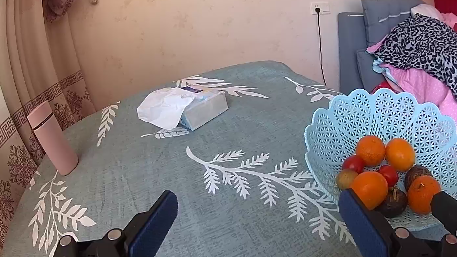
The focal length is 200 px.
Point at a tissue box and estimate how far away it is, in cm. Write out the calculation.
Pixel: (211, 104)
Edge pixels: (203, 124), (205, 90)
Apparent size = √((205 - 203)² + (124 - 90)²) = 34 px
Real size ≈ 6.4 cm
Distance = focal length · real size / apparent size = 200 · 6.4 / 34 = 37.6 cm
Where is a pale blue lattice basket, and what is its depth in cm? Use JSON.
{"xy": [388, 114], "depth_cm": 25.7}
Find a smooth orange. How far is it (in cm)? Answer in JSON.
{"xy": [399, 150], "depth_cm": 19.6}
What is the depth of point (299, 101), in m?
0.391
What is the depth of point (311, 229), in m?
0.182
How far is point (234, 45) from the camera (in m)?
1.081
